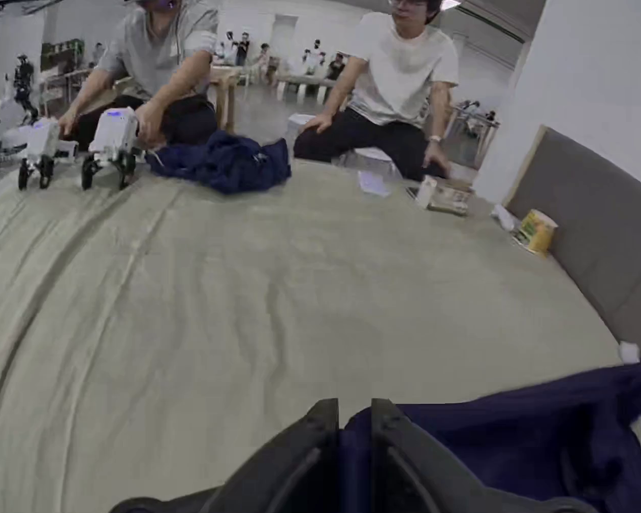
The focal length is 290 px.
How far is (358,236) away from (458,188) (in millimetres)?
398

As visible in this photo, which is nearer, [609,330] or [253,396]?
[253,396]

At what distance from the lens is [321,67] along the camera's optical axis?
23.878ft

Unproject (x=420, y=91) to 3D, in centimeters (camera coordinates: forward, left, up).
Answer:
(104.6, -39.6, 70.7)

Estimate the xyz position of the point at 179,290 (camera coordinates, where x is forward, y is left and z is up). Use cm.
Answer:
(38.6, 20.5, -4.4)

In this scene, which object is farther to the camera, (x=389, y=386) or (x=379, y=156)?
(x=379, y=156)

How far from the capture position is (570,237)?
678 millimetres

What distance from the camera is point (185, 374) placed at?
0.290 metres

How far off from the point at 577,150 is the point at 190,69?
49.89 inches

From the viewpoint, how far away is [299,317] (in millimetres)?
388

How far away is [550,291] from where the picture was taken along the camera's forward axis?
58.3 cm

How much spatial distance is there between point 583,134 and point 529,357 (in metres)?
0.926

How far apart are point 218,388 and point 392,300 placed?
0.291 metres

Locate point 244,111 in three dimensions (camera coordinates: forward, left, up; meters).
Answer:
(4.002, 1.196, 2.205)

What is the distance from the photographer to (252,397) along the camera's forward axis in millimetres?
285

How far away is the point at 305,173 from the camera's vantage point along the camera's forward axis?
0.813 m

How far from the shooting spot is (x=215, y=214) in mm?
557

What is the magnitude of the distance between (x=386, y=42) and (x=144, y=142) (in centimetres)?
94.3

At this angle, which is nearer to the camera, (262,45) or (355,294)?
(355,294)

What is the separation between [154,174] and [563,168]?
4.057 feet

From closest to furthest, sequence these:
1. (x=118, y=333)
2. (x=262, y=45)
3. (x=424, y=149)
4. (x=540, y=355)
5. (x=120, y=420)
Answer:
(x=120, y=420) < (x=118, y=333) < (x=540, y=355) < (x=424, y=149) < (x=262, y=45)

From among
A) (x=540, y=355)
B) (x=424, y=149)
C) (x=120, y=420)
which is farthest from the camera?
(x=424, y=149)

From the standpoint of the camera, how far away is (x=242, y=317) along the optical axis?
1.212 ft
